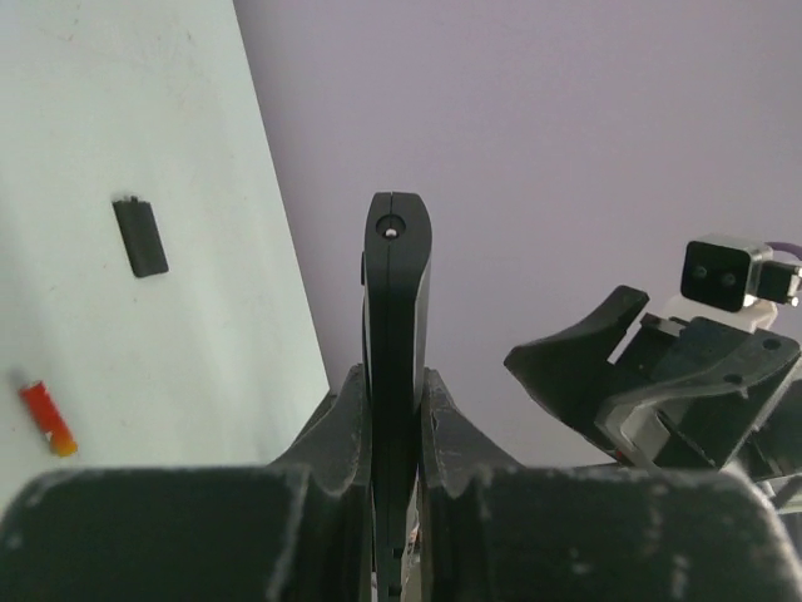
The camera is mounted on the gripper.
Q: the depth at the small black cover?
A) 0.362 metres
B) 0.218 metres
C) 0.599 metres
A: A)
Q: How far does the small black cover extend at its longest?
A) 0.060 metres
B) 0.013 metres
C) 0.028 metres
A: A)
